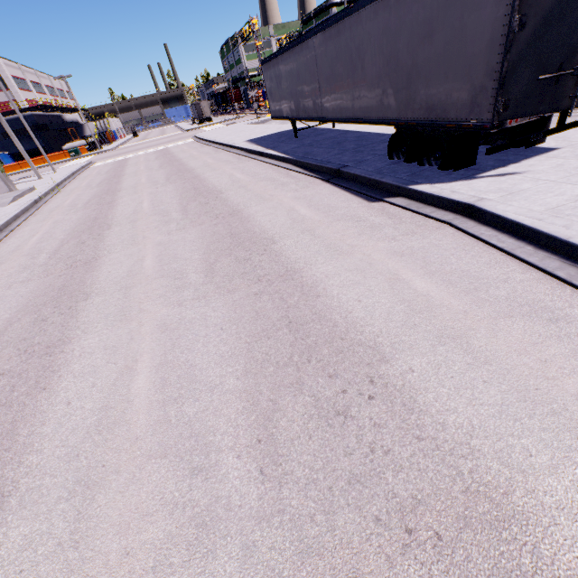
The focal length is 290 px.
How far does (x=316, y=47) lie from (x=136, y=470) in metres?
12.8

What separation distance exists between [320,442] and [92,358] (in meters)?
3.36

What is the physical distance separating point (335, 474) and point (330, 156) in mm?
10097

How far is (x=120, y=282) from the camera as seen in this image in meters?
5.81

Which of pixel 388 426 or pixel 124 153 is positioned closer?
pixel 388 426

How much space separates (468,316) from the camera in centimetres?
329

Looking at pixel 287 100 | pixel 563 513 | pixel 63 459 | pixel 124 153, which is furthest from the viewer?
pixel 124 153

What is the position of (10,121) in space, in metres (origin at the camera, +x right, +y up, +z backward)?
(-46.49, 27.95, -48.22)

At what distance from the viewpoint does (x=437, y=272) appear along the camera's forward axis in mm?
4062

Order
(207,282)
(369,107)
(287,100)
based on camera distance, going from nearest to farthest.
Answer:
(207,282), (369,107), (287,100)

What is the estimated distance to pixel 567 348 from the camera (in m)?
2.72

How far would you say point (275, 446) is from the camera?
8.21 ft

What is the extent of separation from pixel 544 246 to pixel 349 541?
4.32 m

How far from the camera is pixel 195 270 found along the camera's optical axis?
559 cm

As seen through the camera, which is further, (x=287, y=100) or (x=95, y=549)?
(x=287, y=100)

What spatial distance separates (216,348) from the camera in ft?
12.1

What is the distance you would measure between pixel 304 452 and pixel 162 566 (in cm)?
122

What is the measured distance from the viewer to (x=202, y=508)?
223cm

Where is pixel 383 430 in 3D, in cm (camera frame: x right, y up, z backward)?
(80, -119, -244)

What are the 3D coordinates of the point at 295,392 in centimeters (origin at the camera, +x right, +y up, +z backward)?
(7, -104, -291)

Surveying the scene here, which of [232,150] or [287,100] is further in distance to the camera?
[232,150]

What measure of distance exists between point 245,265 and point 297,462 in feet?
11.9

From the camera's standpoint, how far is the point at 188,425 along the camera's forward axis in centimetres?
284
